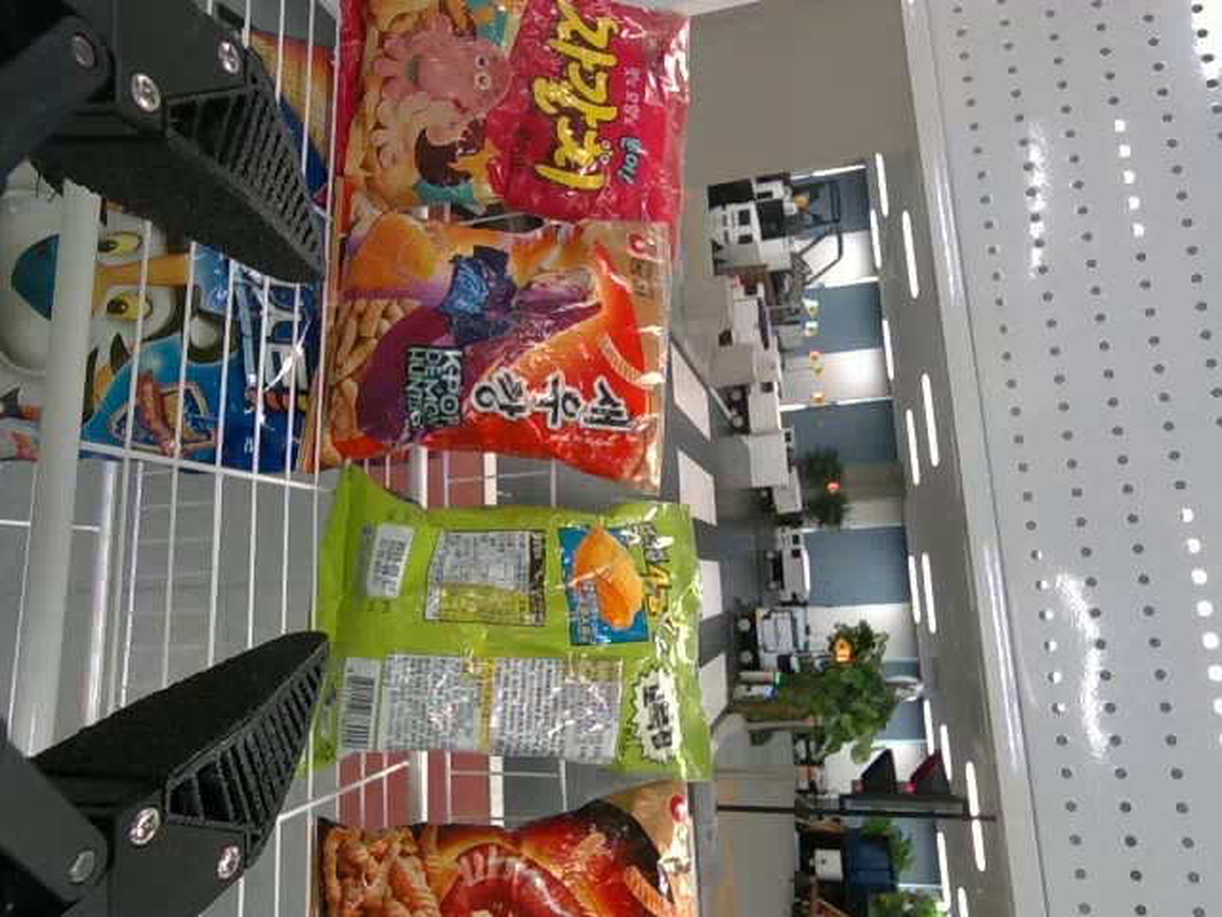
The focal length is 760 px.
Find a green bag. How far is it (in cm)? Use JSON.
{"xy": [506, 629], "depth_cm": 40.3}
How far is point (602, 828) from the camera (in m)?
0.409
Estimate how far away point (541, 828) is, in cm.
40.7
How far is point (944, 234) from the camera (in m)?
0.442
